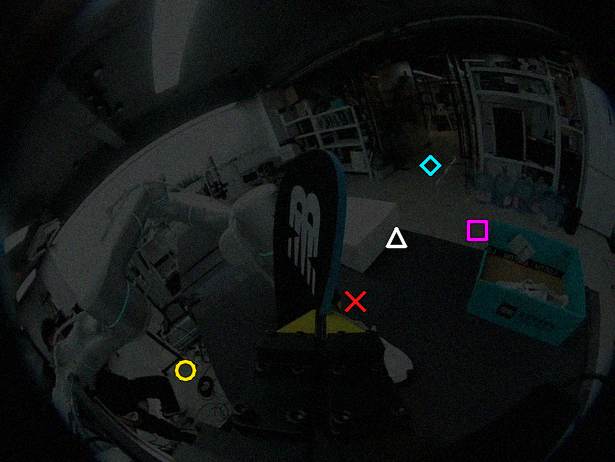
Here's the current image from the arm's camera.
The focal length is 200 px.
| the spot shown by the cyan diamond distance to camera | 3.33 meters |
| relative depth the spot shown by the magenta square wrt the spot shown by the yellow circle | 0.33 meters |
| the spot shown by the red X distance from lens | 0.66 meters |
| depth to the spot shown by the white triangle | 0.86 meters |
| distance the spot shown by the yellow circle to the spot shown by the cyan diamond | 4.84 meters |
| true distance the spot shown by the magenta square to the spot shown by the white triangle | 1.55 meters |
